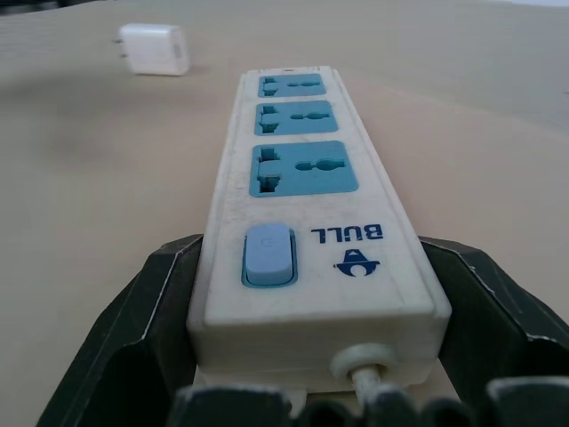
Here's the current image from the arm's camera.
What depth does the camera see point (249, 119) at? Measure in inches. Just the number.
5.6
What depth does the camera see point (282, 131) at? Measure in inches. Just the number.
5.1
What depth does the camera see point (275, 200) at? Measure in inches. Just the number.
3.9
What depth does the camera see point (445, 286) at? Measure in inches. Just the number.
2.9
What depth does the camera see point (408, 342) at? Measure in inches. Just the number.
2.8
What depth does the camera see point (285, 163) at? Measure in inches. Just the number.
4.4
